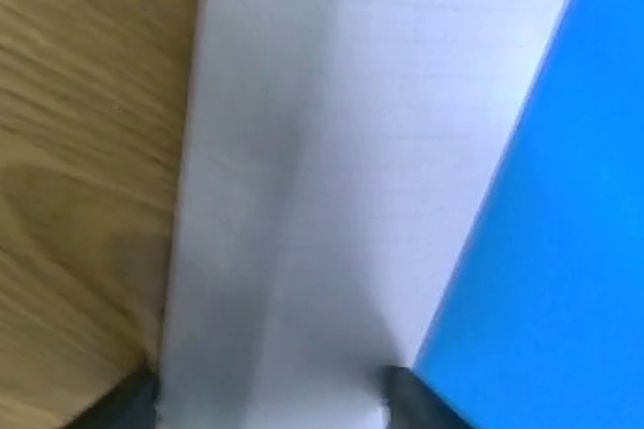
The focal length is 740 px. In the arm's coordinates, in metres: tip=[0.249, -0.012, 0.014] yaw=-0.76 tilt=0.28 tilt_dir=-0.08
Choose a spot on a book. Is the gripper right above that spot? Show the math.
Book: at (641, 291)
Spot straight below the gripper: (269, 384)
Error right in the picture ≈ 0.082 m
Error up in the picture ≈ 0.009 m
Picture right, in the arm's axes = (cos(yaw), sin(yaw)) = (cos(-0.76), sin(-0.76)) = (0.725, -0.689)
Picture up, in the arm's axes = (-sin(yaw), cos(yaw)) = (0.689, 0.725)
Move = error right · picture right + error up · picture up = 0.082 · (0.725, -0.689) + 0.009 · (0.689, 0.725) = (0.066, -0.050) m
Target = tip + move = (0.249, -0.012) + (0.066, -0.050) = (0.315, -0.062) m
Length of the move = √(0.066² + (-0.050)²) = 0.083 m
Lined up (within 0.02 m)? 0.083 ≥ 0.02, so no
